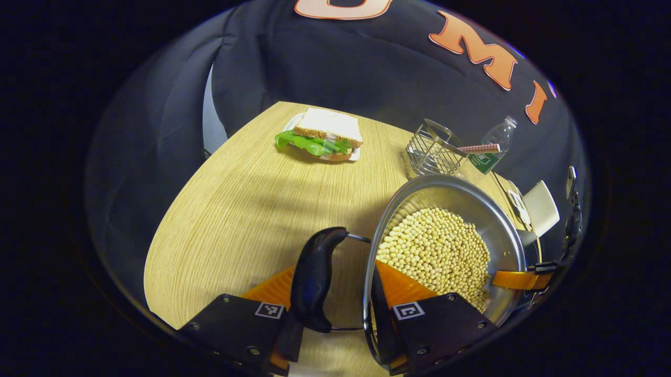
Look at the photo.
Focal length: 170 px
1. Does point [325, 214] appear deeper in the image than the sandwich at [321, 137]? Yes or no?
no
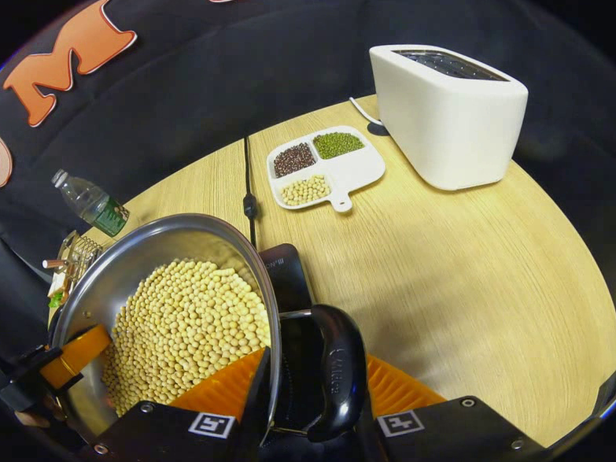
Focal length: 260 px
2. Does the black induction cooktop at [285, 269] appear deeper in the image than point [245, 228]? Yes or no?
no
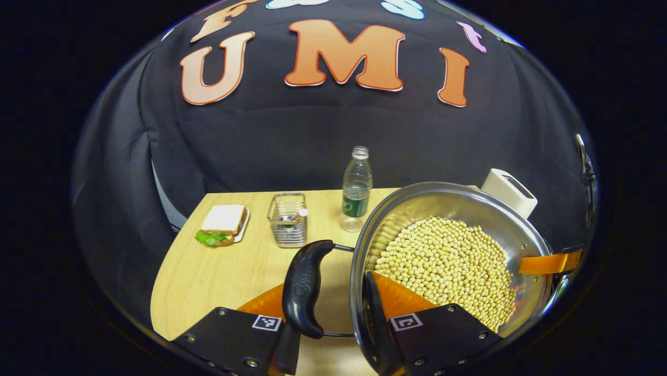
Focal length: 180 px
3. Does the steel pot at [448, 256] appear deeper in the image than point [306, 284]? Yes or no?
yes
